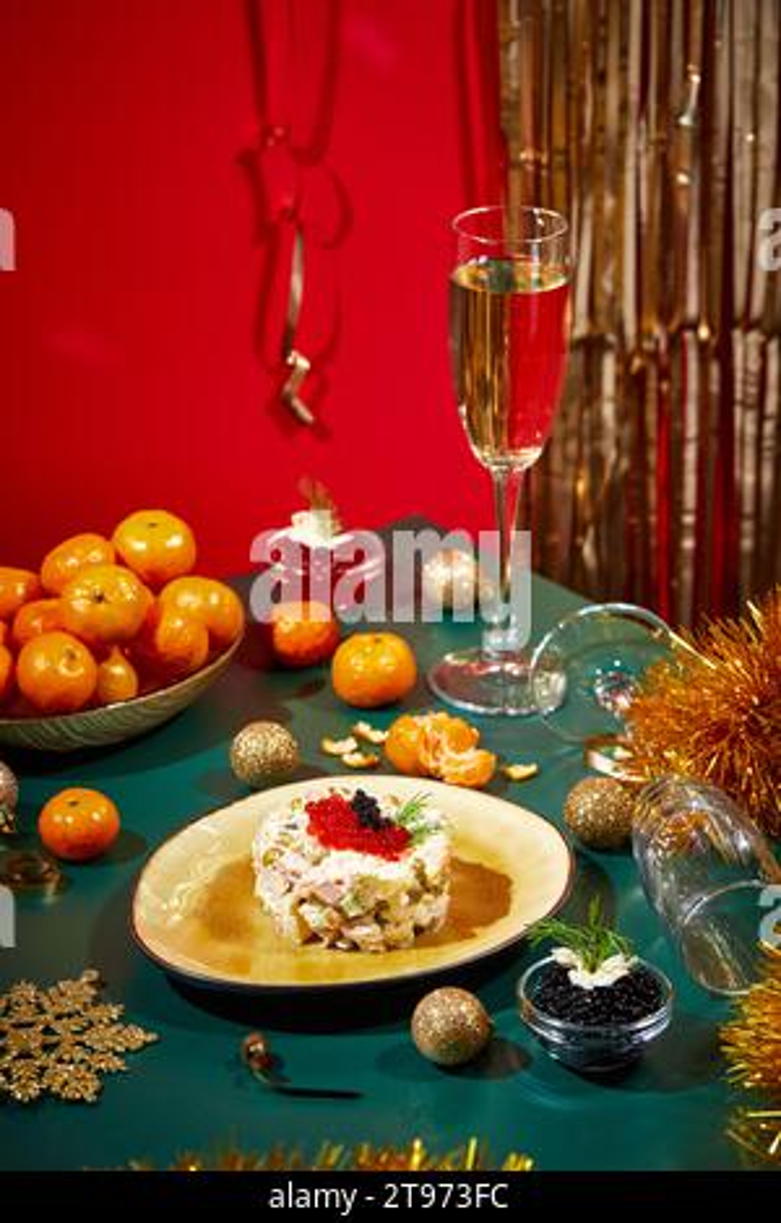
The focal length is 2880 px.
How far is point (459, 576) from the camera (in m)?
1.65
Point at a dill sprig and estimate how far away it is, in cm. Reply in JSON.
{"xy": [584, 938], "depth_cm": 124.2}
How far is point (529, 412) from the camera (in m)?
1.48
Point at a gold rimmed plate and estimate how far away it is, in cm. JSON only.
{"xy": [248, 948], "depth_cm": 129.1}
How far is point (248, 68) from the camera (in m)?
1.85
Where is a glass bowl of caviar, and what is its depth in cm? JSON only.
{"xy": [594, 1016], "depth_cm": 120.5}
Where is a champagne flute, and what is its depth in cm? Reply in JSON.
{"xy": [503, 409], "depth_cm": 148.0}
